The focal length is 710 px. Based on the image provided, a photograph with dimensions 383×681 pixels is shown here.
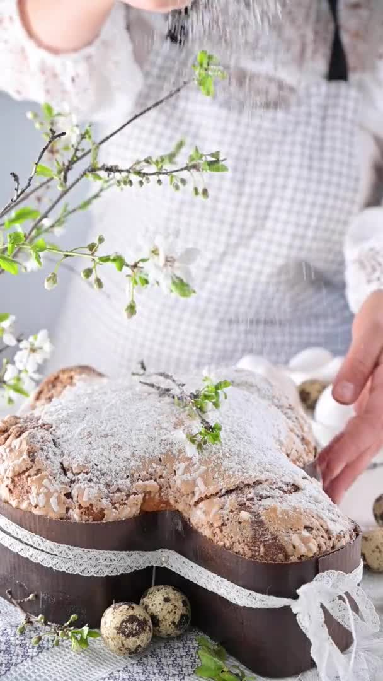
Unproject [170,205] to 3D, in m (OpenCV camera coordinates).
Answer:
(-0.04, -0.25, 1.32)

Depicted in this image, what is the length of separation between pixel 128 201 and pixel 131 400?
790 millimetres

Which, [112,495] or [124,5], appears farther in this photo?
[124,5]

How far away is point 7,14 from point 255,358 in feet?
2.10

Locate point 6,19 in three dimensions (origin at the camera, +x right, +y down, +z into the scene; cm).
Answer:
(-28, -49, 108)

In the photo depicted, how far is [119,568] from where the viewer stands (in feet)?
1.92

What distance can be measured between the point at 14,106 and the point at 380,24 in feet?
2.59

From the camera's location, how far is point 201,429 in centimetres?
61

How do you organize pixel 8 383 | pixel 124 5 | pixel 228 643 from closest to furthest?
pixel 228 643
pixel 8 383
pixel 124 5

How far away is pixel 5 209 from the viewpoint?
1.76ft

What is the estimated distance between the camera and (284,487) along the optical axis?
57 centimetres

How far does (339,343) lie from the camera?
138 centimetres

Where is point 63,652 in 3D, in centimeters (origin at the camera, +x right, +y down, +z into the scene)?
(-10, 24, 55)

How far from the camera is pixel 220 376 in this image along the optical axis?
76 cm

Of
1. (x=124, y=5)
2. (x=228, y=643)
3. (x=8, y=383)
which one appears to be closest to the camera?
(x=228, y=643)

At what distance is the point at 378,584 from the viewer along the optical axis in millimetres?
652

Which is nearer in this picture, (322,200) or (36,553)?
(36,553)

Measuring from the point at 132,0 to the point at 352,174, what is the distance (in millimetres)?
760

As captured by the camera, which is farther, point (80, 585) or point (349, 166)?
point (349, 166)

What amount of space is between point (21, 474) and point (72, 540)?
68 mm

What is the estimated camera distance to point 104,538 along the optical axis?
571 mm

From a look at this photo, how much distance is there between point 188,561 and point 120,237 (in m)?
0.89

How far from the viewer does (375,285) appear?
1110 millimetres
